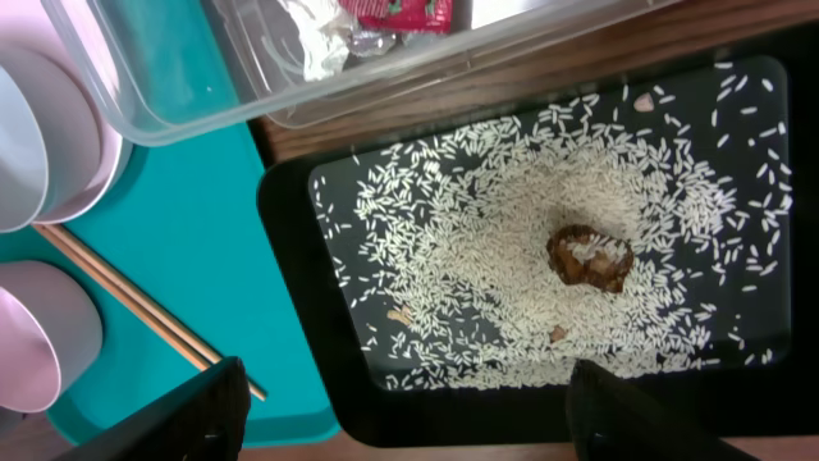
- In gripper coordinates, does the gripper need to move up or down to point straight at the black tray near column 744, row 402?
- Down.
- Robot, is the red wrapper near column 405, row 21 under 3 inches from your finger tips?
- No.
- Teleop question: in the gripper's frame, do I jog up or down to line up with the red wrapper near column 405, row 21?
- Up.
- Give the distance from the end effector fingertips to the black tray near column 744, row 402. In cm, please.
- 23.3 centimeters.
